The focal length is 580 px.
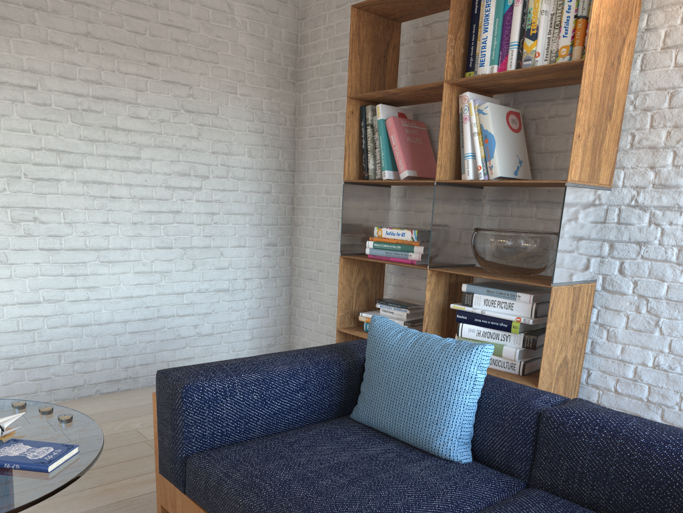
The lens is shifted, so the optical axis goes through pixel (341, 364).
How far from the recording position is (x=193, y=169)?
3.65 meters

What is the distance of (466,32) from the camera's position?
2594 mm

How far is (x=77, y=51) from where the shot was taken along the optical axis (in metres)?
3.09

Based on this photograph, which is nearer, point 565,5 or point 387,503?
point 387,503

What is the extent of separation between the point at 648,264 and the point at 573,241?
0.36m

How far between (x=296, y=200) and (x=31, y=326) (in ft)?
6.40

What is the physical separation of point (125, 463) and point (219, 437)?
38.0 inches

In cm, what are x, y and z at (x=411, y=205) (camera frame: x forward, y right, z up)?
(337, 40, 92)

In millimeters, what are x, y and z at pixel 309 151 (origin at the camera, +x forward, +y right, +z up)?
(4004, -223, 1465)

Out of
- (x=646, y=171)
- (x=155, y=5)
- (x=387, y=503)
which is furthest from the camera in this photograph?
(x=155, y=5)

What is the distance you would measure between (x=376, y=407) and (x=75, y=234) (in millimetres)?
2219

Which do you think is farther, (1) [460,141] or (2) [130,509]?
(1) [460,141]

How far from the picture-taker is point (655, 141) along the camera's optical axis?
2348mm

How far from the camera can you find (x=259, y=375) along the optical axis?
6.72ft

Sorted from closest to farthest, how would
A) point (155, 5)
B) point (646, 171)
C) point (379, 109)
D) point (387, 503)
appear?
point (387, 503)
point (646, 171)
point (379, 109)
point (155, 5)

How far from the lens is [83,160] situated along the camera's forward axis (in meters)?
3.23

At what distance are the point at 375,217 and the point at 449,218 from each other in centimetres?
67

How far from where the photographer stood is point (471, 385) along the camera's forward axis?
1854 mm

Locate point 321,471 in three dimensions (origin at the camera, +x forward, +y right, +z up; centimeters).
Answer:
(176, -6, -32)

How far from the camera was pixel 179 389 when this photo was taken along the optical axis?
1872mm

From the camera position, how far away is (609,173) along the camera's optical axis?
2.41 m

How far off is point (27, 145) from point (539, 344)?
278cm

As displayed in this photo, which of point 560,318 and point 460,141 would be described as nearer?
point 560,318
